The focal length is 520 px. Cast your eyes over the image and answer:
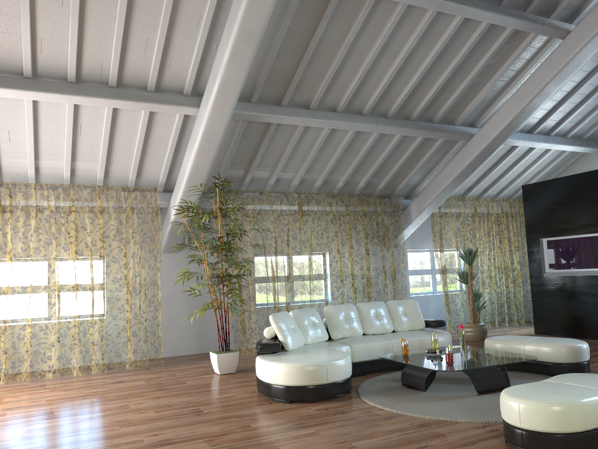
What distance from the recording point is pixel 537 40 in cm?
700

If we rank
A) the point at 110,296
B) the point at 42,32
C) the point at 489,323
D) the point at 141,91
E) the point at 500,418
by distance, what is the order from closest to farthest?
the point at 500,418, the point at 42,32, the point at 141,91, the point at 110,296, the point at 489,323

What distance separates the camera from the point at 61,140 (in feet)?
21.4

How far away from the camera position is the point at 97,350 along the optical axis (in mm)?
12808

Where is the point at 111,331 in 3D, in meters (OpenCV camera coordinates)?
(-4.74, 2.70, 13.11)

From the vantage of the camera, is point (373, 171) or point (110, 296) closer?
point (373, 171)

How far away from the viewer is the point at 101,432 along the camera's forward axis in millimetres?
4200

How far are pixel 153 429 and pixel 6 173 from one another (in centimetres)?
439

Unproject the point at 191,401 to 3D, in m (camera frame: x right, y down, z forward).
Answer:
(-1.06, 1.75, 5.11)

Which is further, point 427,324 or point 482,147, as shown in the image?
point 482,147

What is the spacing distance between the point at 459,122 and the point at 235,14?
4.42 meters

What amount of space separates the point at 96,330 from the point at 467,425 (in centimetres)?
1099

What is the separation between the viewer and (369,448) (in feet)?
11.6

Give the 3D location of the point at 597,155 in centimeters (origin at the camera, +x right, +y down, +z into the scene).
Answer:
(560, -130, 971)

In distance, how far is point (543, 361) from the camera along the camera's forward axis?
5.53 m

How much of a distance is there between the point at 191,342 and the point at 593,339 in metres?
6.30

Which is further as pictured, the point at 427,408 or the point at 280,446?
the point at 427,408

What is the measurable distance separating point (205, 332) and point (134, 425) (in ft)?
13.7

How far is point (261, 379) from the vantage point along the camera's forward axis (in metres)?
5.17

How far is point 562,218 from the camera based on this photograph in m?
8.49

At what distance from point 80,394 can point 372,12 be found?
539cm

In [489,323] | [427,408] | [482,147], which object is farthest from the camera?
[489,323]

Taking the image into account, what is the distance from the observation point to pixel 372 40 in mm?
6320
